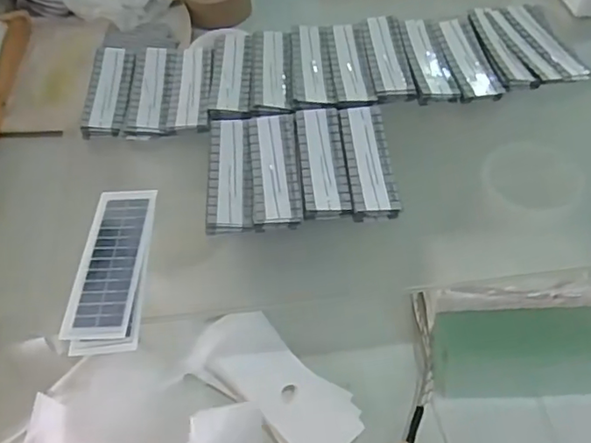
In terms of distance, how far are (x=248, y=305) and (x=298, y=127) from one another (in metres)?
0.177

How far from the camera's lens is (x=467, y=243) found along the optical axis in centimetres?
49.6

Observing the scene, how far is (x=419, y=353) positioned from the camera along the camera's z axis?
0.508 metres

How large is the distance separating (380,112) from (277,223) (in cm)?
16.1

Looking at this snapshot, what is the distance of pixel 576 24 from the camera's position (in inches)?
30.78

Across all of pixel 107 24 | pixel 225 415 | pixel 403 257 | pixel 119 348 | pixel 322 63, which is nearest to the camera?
pixel 225 415

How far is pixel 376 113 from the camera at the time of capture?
55.1 cm

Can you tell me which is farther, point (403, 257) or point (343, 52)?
point (343, 52)

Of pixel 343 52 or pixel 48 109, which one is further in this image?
pixel 48 109

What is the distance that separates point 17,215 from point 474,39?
0.562 m

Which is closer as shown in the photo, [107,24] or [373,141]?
[373,141]

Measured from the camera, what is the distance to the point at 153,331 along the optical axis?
511 millimetres

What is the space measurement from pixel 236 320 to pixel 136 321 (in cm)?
11.4

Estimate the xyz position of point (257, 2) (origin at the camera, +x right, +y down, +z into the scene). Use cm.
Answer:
(-5.7, -33.3, 87.4)

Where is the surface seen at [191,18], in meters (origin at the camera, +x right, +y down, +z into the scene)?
(-0.151, -0.294, 0.841)

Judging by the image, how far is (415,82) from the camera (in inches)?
22.53

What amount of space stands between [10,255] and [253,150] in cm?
32.8

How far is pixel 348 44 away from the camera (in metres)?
0.626

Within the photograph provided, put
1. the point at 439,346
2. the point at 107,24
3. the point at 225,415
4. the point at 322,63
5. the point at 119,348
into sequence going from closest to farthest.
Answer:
the point at 225,415 → the point at 119,348 → the point at 439,346 → the point at 322,63 → the point at 107,24

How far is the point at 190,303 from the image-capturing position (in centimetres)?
53.0

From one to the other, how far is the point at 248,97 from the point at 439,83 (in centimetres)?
19.2

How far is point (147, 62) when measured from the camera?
63.5 centimetres

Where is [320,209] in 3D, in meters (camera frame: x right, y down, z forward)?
(0.022, -0.010, 0.485)
